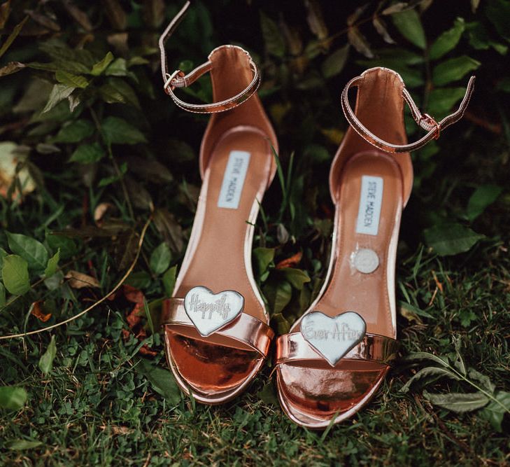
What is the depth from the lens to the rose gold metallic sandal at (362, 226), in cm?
55.9
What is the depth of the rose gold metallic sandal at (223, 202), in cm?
57.6
